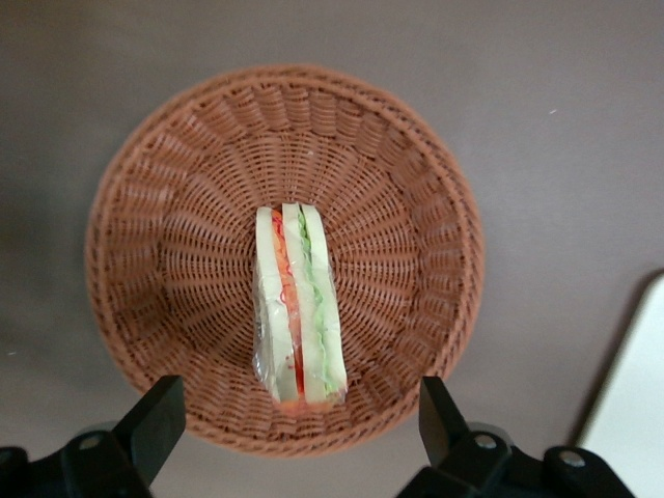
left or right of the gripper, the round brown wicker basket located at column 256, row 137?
left

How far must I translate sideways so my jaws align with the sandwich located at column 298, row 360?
left 10 millimetres

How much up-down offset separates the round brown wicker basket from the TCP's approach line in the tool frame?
up 118 millimetres

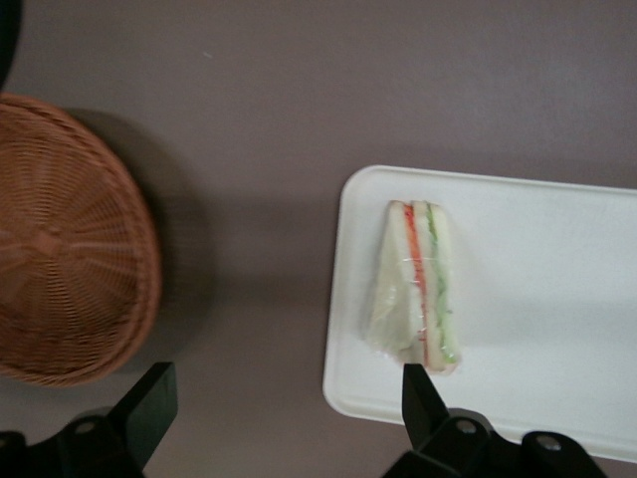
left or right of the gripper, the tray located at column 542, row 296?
right

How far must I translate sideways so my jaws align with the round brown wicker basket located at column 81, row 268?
left 242 millimetres

